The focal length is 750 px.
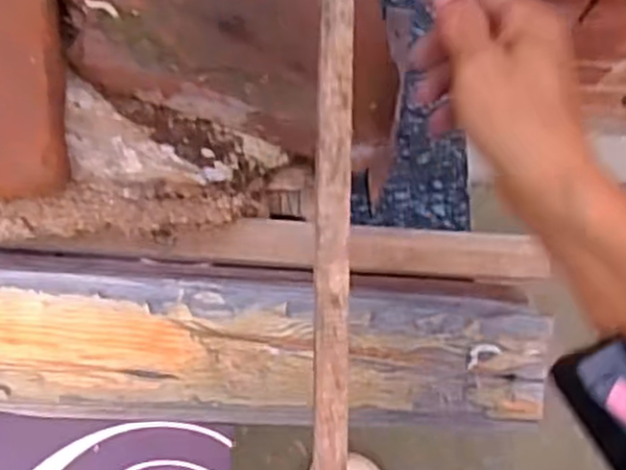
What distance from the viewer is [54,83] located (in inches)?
17.60

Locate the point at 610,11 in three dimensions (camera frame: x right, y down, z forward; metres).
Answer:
(0.337, -0.254, 0.895)

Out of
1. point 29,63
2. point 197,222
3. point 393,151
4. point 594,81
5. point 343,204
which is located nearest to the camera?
point 343,204

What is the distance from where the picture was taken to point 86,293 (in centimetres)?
48.5

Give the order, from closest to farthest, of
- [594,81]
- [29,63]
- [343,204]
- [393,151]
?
[343,204] → [29,63] → [393,151] → [594,81]

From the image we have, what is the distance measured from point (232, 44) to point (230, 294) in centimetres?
16.0

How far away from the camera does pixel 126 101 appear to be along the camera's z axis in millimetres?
495

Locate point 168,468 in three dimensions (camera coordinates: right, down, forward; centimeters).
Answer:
(-9.8, 15.7, 49.3)

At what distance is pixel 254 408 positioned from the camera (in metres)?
0.503

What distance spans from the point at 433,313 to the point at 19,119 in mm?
294

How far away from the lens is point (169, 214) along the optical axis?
478mm

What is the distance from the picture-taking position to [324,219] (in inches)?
13.68

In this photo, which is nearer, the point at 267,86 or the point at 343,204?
the point at 343,204

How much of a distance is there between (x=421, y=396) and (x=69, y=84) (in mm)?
317

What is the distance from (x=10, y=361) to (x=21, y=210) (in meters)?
0.101

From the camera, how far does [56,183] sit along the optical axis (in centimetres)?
44.4

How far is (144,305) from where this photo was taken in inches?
19.18

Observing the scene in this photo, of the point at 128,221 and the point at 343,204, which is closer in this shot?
the point at 343,204

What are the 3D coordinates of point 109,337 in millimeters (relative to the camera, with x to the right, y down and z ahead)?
(-135, 68, 487)

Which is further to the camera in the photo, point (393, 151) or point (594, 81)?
point (594, 81)

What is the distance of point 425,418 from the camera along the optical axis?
1.716 ft

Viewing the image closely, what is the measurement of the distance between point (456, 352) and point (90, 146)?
0.923ft
